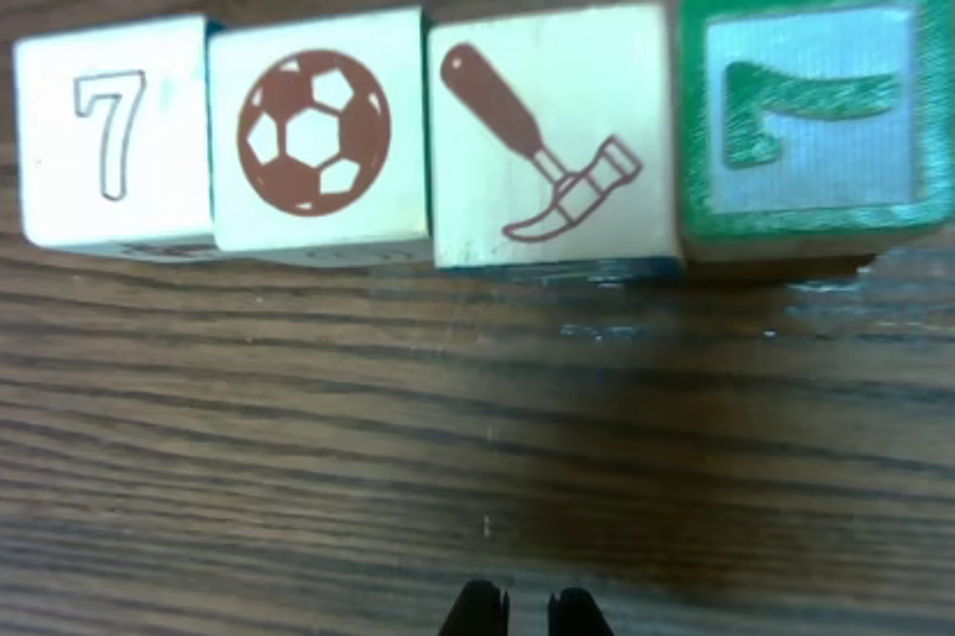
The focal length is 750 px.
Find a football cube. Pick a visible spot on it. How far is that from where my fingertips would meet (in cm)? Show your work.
Where the fingertips would meet: at (550, 626), depth ≈ 9.5 cm
Football cube: at (314, 127), depth ≈ 9.6 cm
Ahead = object depth − fingertip depth = 9.6 − 9.5 = 0.1 cm
Right of the fingertips ≈ -3.0 cm
Down from the fingertips ≈ -6.4 cm
Distance = √(ahead² + right² + down²) = √(0.1² + (-3.0)² + (-6.4)²) = 7.1 cm
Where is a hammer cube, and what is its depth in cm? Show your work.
Position in the image: (543, 134)
Edge pixels: (548, 15), (556, 264)
Apparent span = √((556 − 548)² + (264 − 15)²) = 249 px
Actual span ≈ 3.0 cm
Distance = focal length × actual span ÷ apparent span = 750 × 3.0 ÷ 249 = 9.0 cm
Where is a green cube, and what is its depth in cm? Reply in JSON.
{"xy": [817, 107], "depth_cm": 8.4}
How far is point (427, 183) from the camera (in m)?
0.093
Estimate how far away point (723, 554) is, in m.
0.116
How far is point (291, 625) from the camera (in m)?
0.131
